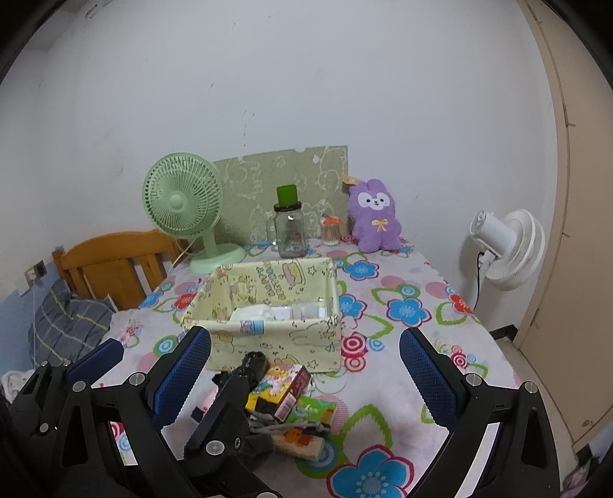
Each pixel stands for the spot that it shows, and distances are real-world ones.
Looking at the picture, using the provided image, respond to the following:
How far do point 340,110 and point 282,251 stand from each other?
1.487 ft

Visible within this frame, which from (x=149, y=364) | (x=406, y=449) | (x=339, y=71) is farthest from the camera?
(x=339, y=71)

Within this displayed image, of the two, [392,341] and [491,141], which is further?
[491,141]

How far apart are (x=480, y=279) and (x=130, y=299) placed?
1.41 meters

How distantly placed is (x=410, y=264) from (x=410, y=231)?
0.26 meters

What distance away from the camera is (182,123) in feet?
1.93

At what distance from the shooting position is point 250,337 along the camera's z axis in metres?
0.26

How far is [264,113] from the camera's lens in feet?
1.95

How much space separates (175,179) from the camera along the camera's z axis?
455mm

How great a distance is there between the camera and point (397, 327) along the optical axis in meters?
0.35

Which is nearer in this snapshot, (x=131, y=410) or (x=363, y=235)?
(x=131, y=410)

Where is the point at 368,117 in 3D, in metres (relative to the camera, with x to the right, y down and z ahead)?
(0.190, -0.435, 0.594)

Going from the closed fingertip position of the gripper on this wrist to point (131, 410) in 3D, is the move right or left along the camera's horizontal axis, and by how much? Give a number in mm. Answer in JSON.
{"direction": "left", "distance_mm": 58}

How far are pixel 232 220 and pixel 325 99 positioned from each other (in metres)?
0.48

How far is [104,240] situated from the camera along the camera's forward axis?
0.72 metres

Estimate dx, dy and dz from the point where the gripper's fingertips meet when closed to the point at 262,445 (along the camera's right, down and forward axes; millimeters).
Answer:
(-39, 130, 36)

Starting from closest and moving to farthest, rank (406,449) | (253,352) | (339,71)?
(406,449) → (253,352) → (339,71)

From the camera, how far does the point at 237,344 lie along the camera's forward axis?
10.63 inches

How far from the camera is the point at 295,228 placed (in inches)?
23.83

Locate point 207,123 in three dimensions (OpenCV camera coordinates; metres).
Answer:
(-0.303, -0.431, 0.596)

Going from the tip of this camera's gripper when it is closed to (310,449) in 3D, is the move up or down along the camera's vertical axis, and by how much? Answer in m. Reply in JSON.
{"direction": "down", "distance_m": 0.143}

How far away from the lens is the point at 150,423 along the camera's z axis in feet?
0.16

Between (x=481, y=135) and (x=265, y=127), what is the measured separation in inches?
29.79

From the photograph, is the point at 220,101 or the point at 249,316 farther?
the point at 220,101

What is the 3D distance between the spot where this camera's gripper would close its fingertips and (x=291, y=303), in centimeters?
28.1

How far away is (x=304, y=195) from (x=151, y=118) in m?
0.61

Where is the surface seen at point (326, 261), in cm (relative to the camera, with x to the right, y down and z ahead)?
(3.5, -0.1, 37.8)
